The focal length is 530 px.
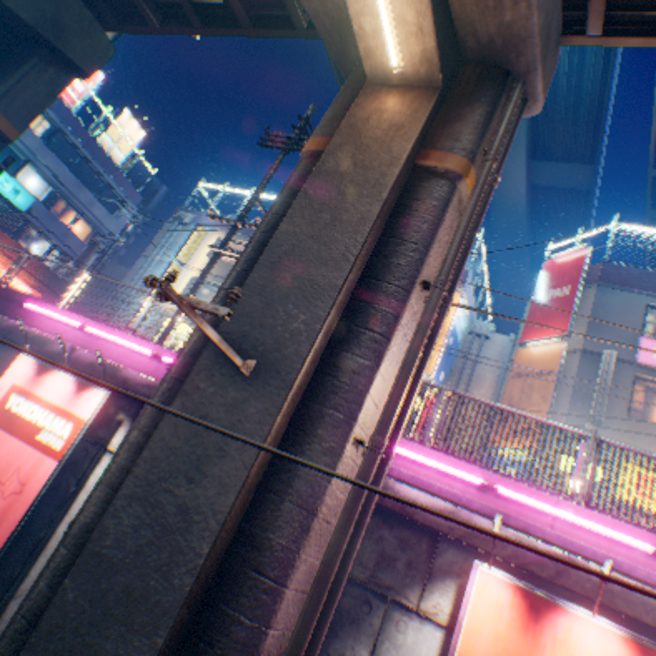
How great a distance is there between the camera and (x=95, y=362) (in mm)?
11552

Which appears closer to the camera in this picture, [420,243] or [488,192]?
[420,243]

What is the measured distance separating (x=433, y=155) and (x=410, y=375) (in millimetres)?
3786

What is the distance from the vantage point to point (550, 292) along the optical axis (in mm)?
22705

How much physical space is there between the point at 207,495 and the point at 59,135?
122ft

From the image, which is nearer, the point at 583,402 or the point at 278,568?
the point at 278,568

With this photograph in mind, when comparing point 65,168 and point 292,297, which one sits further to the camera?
point 65,168

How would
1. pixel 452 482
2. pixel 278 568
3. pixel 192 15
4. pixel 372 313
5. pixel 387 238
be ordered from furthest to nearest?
1. pixel 192 15
2. pixel 452 482
3. pixel 387 238
4. pixel 372 313
5. pixel 278 568

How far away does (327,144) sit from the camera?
954 centimetres

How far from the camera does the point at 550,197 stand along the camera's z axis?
3727cm

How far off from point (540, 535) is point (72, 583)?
596 cm

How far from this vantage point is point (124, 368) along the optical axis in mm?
11252

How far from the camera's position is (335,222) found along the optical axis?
8.14 meters

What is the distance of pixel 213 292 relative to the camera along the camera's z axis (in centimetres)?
3130

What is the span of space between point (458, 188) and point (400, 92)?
87.7 inches

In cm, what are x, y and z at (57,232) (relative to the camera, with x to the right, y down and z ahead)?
(-1899, -702, 3765)

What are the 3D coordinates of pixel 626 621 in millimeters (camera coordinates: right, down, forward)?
(3786, 3613, 7212)

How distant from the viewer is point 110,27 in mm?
15991

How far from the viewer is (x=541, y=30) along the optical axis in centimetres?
839

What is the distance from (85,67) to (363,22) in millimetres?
11610

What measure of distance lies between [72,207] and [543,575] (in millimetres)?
39713

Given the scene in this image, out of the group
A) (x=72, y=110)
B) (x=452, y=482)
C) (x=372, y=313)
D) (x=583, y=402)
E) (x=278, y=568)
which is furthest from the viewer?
(x=72, y=110)

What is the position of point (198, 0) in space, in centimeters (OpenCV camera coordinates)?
(-357, -909, 1368)
